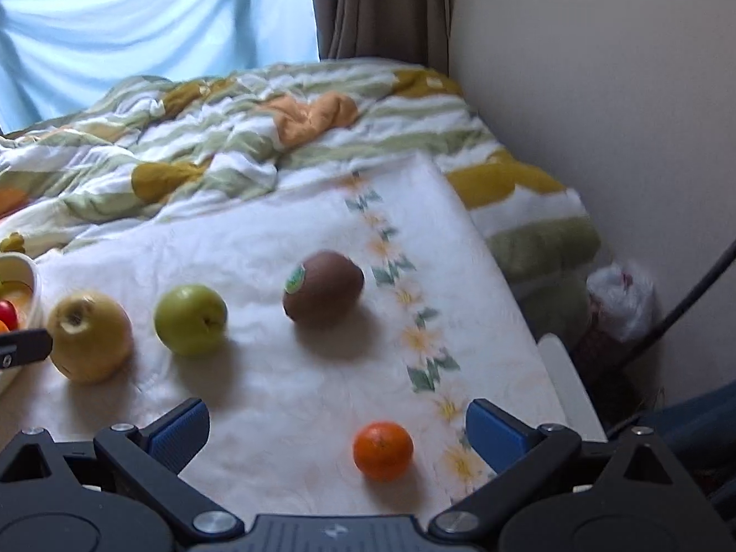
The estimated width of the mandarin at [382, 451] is 4 cm.
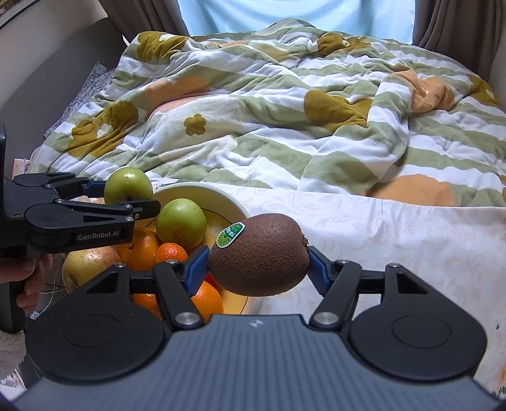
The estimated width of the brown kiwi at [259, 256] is 5 cm.
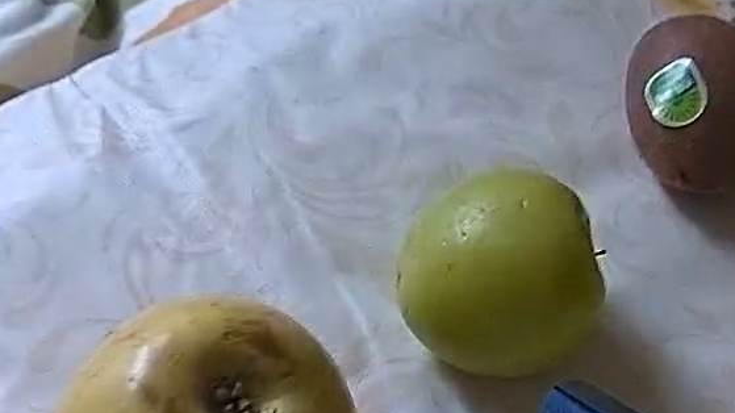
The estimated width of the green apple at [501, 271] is 5 cm.
